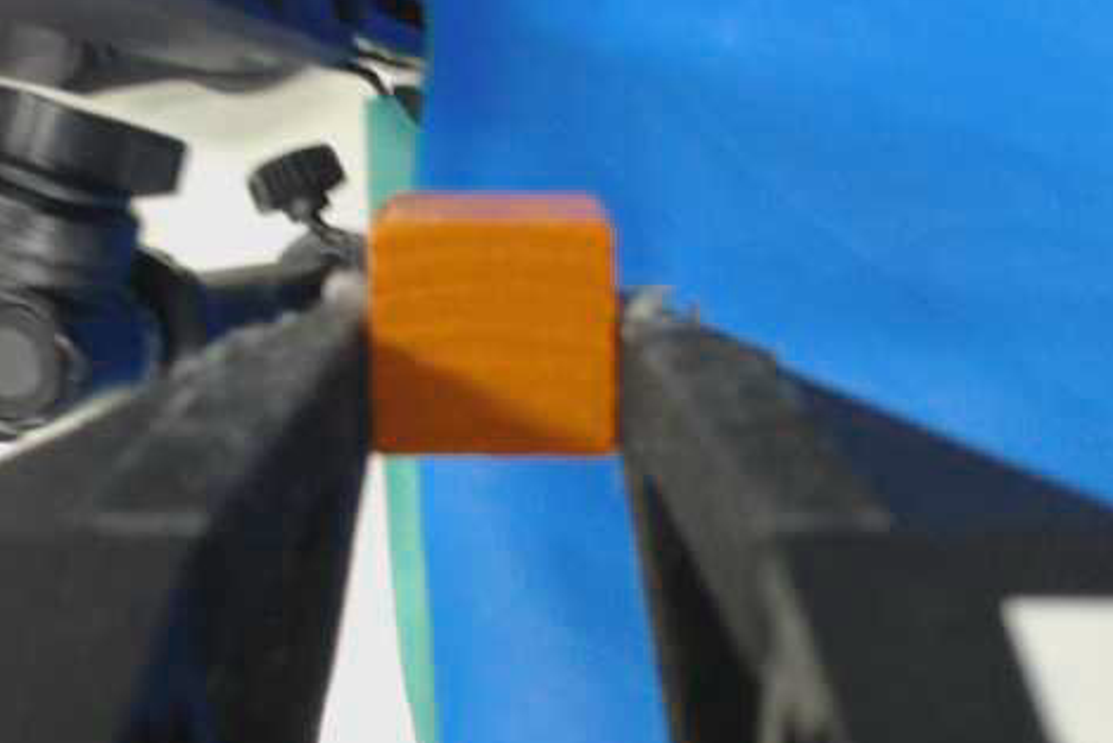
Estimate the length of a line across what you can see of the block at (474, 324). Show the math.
Physical span ≈ 2.4 cm
Opposite edges: (369, 324), (618, 324)
Apparent span = 618 - 369 = 249 px
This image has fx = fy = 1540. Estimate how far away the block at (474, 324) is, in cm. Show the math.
Depth = focal length × physical span / apparent span = 1540 × 2.4 / 249 = 14.8 cm
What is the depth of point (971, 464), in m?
0.096
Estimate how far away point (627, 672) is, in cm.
38.5
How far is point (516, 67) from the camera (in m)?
0.394
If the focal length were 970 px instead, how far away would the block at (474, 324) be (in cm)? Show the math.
Depth = focal length × physical span / apparent span = 970 × 2.4 / 249 = 9.3 cm
